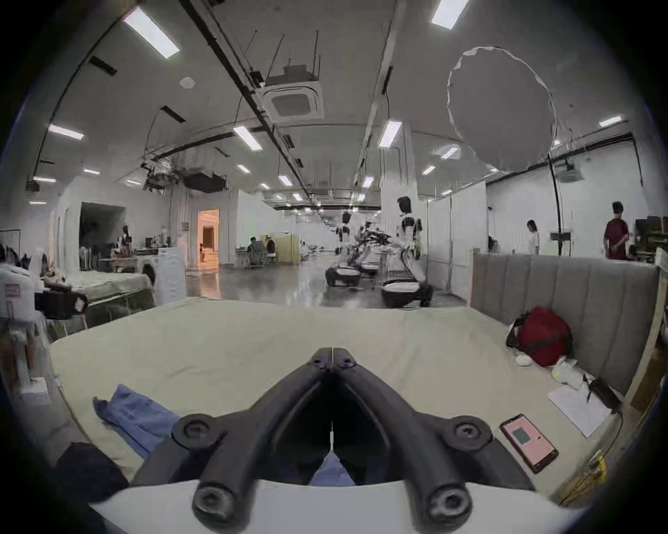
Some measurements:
In camera coordinates, pixel (437, 306) has a depth of 2.56 m.
From the viewpoint, pixel (245, 131) is farther than pixel (261, 101) by approximately 1.07 m.
The distance from the camera to pixel (289, 195) comes out to 8.48 m.
